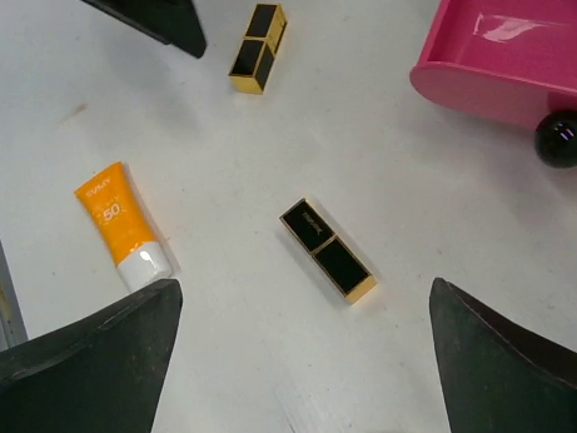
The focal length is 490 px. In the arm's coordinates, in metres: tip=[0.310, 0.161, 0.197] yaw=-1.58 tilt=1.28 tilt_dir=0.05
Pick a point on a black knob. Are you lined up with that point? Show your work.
Black knob: at (563, 137)
Spot straight below the gripper: (370, 369)
Gap right in the picture ≈ 0.110 m
Gap up in the picture ≈ 0.100 m
Picture right, in the arm's axes = (cos(yaw), sin(yaw)) = (cos(-1.58), sin(-1.58)) = (-0.009, -1.000)
Picture up, in the arm's axes = (-sin(yaw), cos(yaw)) = (1.000, -0.009)
Move = gap right × picture right + gap up × picture up = 0.110 × (-0.009, -1.000) + 0.100 × (1.000, -0.009) = (0.099, -0.111) m
New position = tip + move = (0.310, 0.161) + (0.099, -0.111) = (0.409, 0.050) m
Distance to move = √(0.099² + (-0.111)²) = 0.149 m
Lined up (within 0.02 m)? 0.149 ≥ 0.02, so no
